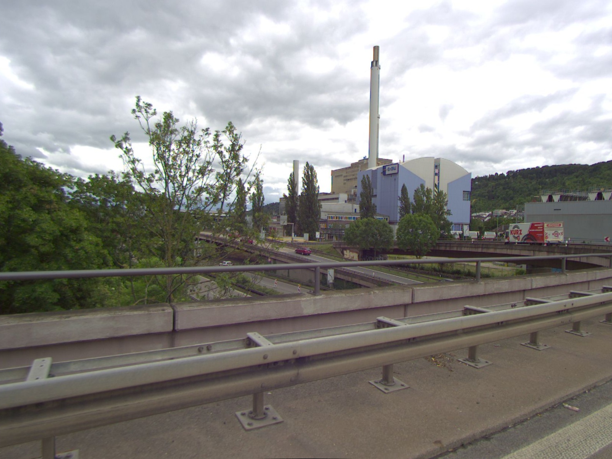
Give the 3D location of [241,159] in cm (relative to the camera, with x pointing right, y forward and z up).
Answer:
(-182, 1078, 192)

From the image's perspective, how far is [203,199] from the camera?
11115mm

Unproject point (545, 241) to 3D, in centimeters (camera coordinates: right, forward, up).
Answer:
(2998, 4688, -139)

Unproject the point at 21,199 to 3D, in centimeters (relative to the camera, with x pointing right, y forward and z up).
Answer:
(-1261, 1685, 126)

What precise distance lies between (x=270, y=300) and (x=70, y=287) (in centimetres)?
3049

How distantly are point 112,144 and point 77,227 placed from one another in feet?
33.3

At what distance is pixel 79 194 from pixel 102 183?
2.33 m

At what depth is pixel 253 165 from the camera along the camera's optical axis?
11803 mm

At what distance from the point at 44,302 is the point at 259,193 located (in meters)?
12.7

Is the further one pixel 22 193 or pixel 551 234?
pixel 551 234

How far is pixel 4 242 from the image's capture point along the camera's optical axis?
60.4 ft

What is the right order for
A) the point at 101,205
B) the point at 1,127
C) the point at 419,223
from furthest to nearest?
the point at 419,223 > the point at 1,127 > the point at 101,205

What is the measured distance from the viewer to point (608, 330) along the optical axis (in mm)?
5722

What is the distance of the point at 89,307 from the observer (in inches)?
809

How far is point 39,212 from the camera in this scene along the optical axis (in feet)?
55.9

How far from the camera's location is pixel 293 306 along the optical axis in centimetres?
4432

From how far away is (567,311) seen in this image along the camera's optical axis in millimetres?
4736

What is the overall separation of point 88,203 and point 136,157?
2558 cm

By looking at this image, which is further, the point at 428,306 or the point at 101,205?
the point at 101,205

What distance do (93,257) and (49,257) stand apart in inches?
140

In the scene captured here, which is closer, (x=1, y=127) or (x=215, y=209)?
(x=215, y=209)

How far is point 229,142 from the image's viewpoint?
10.7 m

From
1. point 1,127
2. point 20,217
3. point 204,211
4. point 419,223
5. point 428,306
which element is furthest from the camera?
point 419,223
